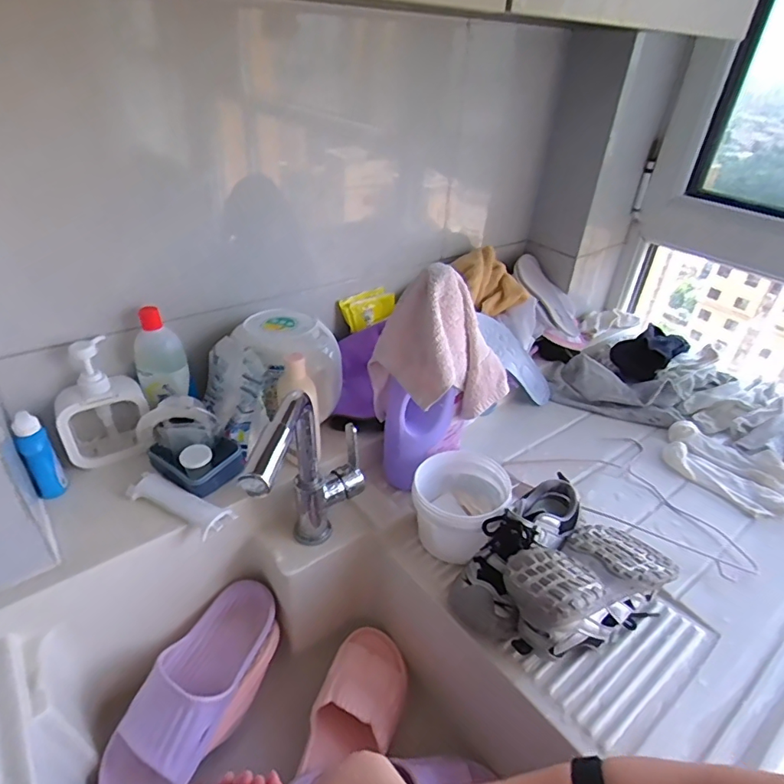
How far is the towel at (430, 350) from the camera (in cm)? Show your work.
Edge pixels: (431, 264), (431, 407)
Actual span across the line of sight ≈ 18.1 cm
Span in pixels = 407 - 264 = 143 px
Focal length ≈ 500 px
Depth = focal length * actual span / span in pixels = 500 * 18.1 / 143 = 63.3 cm
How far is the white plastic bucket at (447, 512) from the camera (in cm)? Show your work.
Edge pixels: (460, 450), (460, 565)
Actual span across the line of sight ≈ 15.7 cm
Span in pixels = 565 - 450 = 115 px
Depth = focal length * actual span / span in pixels = 500 * 15.7 / 115 = 68.3 cm
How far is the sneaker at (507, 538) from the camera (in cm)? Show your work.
Edge pixels: (559, 472), (470, 630)
Actual span across the line of sight ≈ 22.2 cm
Span in pixels = sqrt((559 - 470)^2 + (630 - 472)^2) = 181 px
Depth = focal length * actual span / span in pixels = 500 * 22.2 / 181 = 61.3 cm
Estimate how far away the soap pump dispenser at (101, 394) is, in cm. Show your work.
Edge pixels: (101, 335), (101, 467)
Actual span across the line of sight ≈ 17.7 cm
Span in pixels = 467 - 335 = 132 px
Depth = focal length * actual span / span in pixels = 500 * 17.7 / 132 = 67.0 cm
